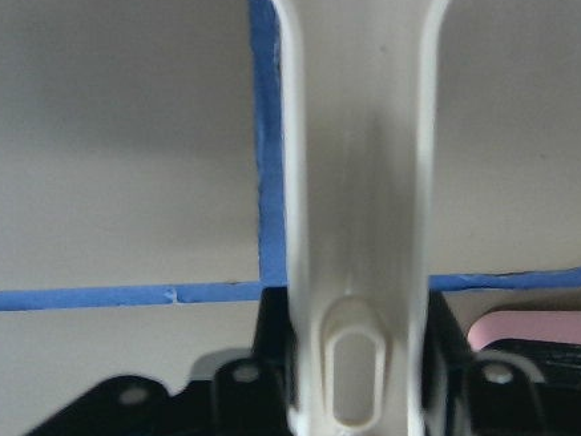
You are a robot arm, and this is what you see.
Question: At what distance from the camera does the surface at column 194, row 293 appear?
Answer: 235 millimetres.

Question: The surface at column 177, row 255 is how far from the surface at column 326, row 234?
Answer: 92 millimetres.

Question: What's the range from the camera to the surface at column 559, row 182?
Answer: 215 millimetres.

